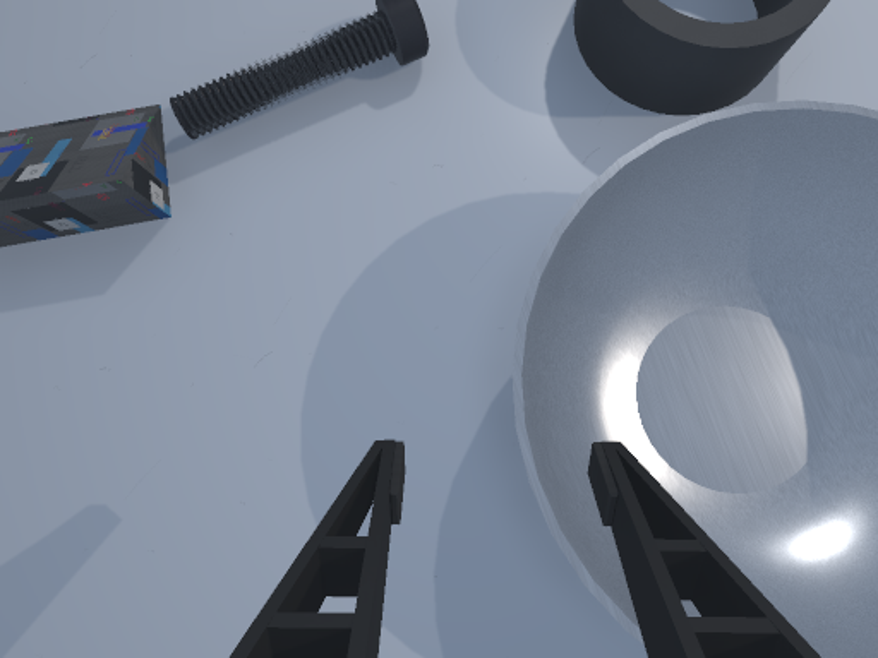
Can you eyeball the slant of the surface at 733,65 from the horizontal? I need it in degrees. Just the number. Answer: 90
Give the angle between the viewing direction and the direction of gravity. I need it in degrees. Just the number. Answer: 10
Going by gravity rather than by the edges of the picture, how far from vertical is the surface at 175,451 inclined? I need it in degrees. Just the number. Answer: 90
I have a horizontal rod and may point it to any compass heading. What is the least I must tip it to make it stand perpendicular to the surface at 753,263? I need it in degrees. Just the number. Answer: 56
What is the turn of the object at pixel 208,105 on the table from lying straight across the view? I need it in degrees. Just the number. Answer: 24
